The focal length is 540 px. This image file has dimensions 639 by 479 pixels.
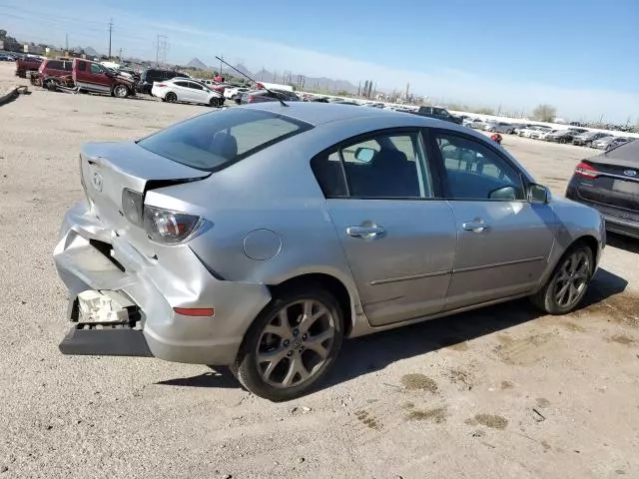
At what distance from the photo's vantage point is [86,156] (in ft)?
11.2

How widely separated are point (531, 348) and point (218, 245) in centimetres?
279

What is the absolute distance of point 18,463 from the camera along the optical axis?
2.43m

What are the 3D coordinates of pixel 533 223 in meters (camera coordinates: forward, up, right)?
(4.27, 0.13, 1.68)

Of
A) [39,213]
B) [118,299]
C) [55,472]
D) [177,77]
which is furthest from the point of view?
[177,77]

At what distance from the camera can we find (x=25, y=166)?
879 cm

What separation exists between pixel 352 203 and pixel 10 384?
216 cm

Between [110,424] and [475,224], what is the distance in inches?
103

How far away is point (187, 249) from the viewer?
2.65m

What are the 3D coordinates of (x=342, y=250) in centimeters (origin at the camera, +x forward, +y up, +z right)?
(310, -7, 13)

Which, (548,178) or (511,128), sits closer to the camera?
(548,178)

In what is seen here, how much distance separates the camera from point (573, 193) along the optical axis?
7.78 meters

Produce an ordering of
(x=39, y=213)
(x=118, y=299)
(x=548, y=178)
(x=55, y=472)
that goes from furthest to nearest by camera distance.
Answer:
(x=548, y=178) > (x=39, y=213) > (x=118, y=299) > (x=55, y=472)

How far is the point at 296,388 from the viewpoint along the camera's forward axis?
3205mm

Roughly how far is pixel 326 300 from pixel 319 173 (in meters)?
0.74

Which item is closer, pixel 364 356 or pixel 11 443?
pixel 11 443

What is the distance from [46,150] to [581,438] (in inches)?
419

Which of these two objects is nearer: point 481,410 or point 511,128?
point 481,410

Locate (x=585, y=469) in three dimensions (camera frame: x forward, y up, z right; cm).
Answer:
(289, -122, 141)

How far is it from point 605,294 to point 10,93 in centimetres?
2414

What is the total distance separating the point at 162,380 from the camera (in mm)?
3246

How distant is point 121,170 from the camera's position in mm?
2996

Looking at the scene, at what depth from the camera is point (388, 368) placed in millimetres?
3689
